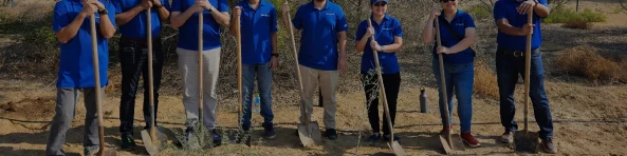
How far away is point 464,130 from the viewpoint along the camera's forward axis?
551 cm

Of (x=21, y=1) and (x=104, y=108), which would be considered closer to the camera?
(x=104, y=108)

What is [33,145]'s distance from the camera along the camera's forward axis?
534 centimetres

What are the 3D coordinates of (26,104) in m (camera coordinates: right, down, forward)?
(-3.29, 0.31, 6.71)

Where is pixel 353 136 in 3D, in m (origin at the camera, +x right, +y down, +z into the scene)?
(0.40, 0.59, 5.89)

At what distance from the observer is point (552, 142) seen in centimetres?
539

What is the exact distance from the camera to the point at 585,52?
9246 millimetres

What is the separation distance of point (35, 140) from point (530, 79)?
4.64 metres

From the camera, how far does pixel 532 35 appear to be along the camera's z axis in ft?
16.9

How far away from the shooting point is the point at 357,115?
672cm

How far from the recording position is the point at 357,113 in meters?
6.81

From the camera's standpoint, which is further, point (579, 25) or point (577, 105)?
point (579, 25)

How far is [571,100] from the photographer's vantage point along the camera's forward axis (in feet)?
24.4

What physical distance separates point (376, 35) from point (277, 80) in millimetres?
3345

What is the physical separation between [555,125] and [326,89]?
8.75 ft

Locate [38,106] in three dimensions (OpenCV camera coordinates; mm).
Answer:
(-3148, 333, 6691)

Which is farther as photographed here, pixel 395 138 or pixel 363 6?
pixel 363 6

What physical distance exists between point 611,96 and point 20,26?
11410 mm

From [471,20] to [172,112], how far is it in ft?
11.5

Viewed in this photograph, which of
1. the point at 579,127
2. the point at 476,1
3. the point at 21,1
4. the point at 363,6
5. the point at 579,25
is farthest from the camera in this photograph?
the point at 21,1

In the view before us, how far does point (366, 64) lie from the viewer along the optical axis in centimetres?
522

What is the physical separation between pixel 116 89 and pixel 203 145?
11.6ft

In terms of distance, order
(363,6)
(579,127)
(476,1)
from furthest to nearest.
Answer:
(476,1), (363,6), (579,127)
